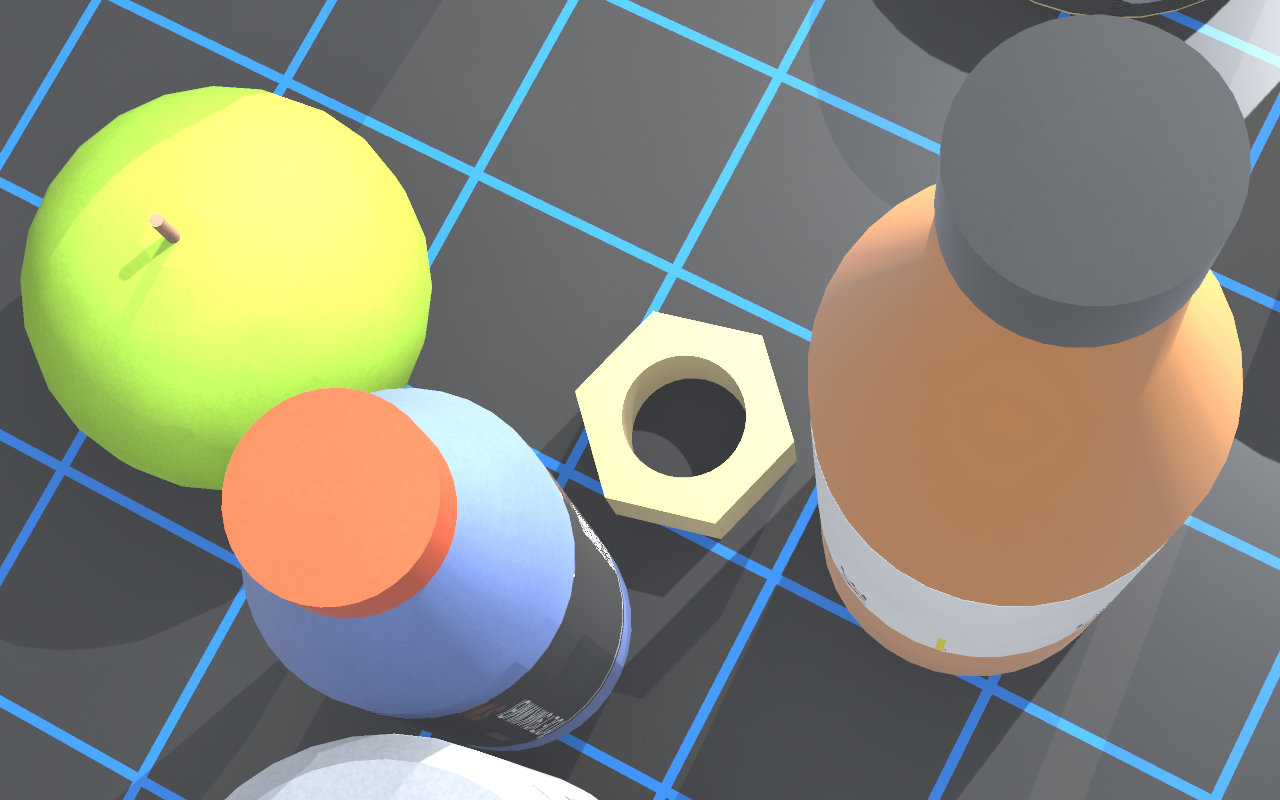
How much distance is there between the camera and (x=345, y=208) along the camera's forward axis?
40.1cm

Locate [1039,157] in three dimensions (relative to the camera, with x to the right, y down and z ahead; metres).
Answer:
(0.039, -0.024, 0.214)

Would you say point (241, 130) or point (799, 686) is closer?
point (241, 130)

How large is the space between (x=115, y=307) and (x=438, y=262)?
0.087 m

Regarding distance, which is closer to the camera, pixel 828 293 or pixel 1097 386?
pixel 1097 386

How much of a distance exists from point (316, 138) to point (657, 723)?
5.25 inches

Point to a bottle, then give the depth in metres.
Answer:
[424, 566], 0.296 metres

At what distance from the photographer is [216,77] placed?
0.475 meters

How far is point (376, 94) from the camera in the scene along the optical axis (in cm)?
47.1

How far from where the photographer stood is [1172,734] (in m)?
0.426

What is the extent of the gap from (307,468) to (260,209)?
11.0 centimetres

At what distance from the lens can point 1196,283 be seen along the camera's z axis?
0.716ft

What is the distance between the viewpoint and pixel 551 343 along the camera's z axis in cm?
45.5

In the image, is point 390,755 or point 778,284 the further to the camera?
point 778,284

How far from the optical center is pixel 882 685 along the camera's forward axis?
0.433 meters

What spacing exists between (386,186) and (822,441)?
0.141 metres

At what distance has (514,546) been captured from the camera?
324mm

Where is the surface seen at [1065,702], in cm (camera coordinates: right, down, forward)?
(8.4, 5.9, 42.9)
